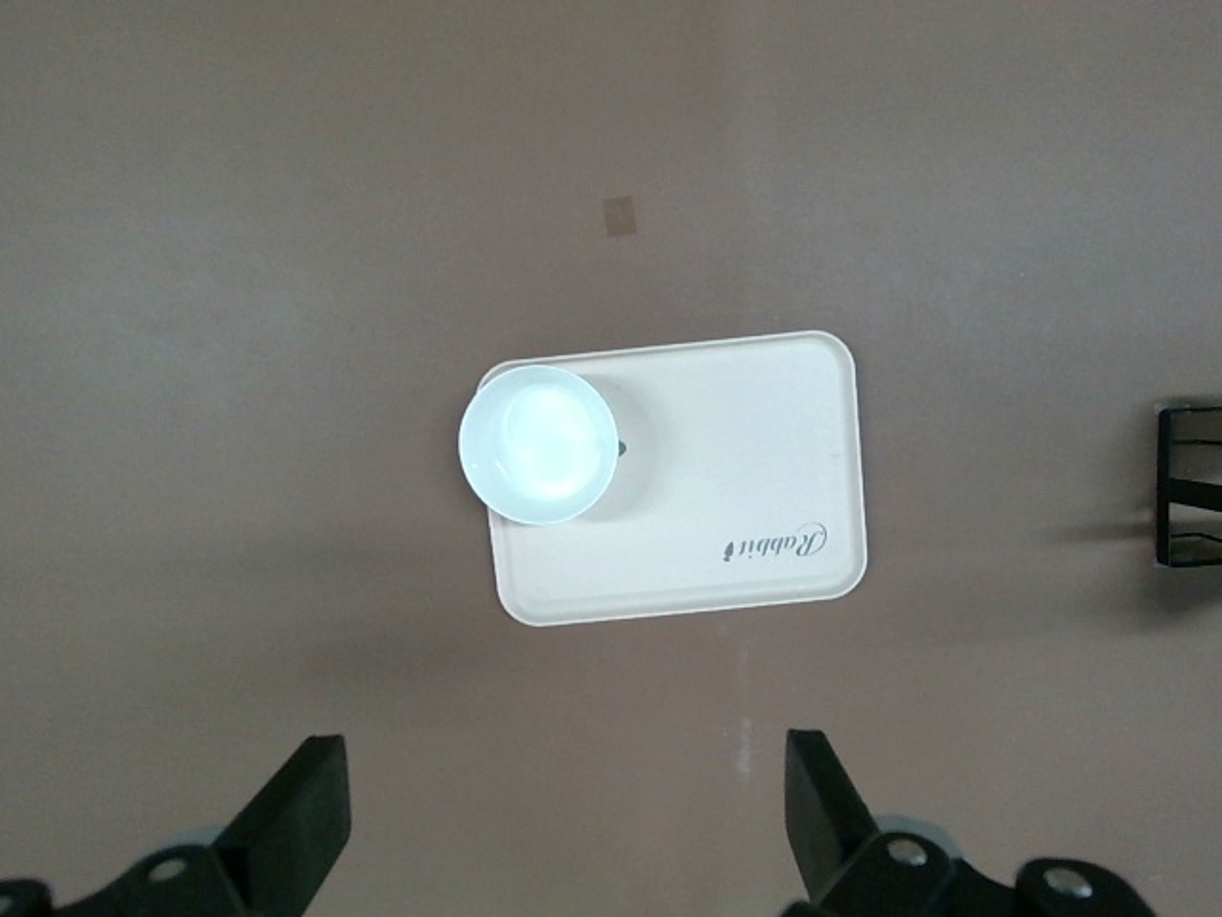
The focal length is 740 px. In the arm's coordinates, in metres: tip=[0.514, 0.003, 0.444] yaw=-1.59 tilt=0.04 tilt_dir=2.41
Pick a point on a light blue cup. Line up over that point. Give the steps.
Light blue cup: at (537, 434)
Going straight down, the gripper lands at: (621, 476)
Gap right in the picture ≈ -0.065 m
Gap up in the picture ≈ 0.037 m
Picture right, in the arm's axes = (cos(yaw), sin(yaw)) = (cos(-1.59), sin(-1.59)) = (-0.019, -1.000)
Picture up, in the arm's axes = (-sin(yaw), cos(yaw)) = (1.000, -0.019)
Move = gap right * picture right + gap up * picture up = -0.065 * (-0.019, -1.000) + 0.037 * (1.000, -0.019) = (0.038, 0.064) m
Target = tip + move = (0.514, 0.003) + (0.038, 0.064) = (0.552, 0.067) m
Length of the move = sqrt(0.038^2 + 0.064^2) = 0.074 m
Lined up to begin with (within 0.02 m)? 0.074 >= 0.02, so no
